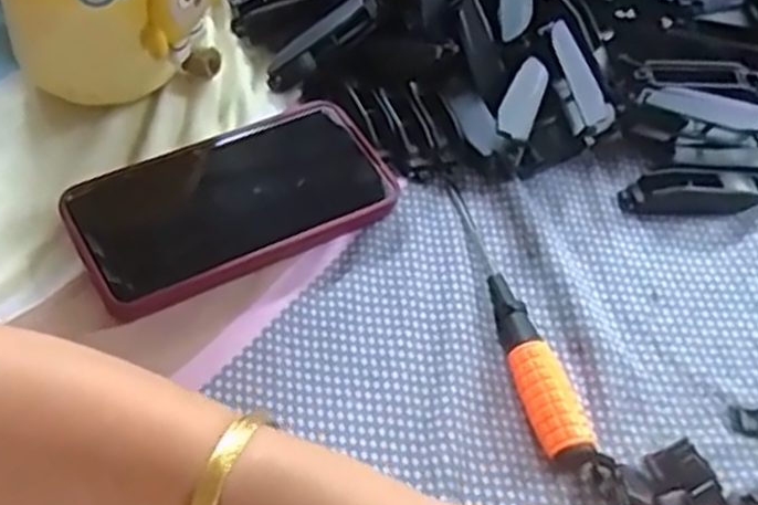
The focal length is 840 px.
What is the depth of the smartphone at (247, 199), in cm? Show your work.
Edges: (82, 261), (370, 145)
True size parallel to the image plane ≈ 15.5 cm
Size in pixels = √((370 - 82)² + (261 - 145)²) = 310 px
Distance from the camera = focal length × true size / size in pixels = 840 × 15.5 / 310 = 42.0 cm
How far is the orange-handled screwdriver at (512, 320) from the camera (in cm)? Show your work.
Edges: (448, 182), (580, 465)
True size parallel to the image plane ≈ 14.6 cm
Size in pixels = √((580 - 448)² + (465 - 182)²) = 312 px
Distance from the camera = focal length × true size / size in pixels = 840 × 14.6 / 312 = 39.3 cm
